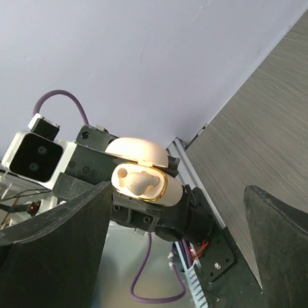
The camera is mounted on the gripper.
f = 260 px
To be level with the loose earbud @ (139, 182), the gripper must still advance 10 millimeters.
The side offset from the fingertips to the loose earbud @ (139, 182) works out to 24 millimeters left.
